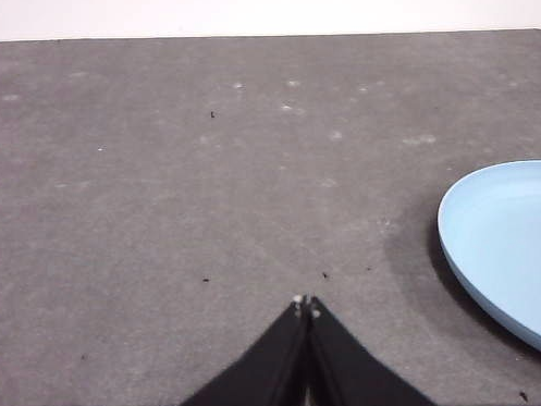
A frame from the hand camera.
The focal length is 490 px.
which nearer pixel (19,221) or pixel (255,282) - Pixel (255,282).
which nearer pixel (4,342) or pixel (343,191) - Pixel (4,342).
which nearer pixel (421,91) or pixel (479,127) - Pixel (479,127).
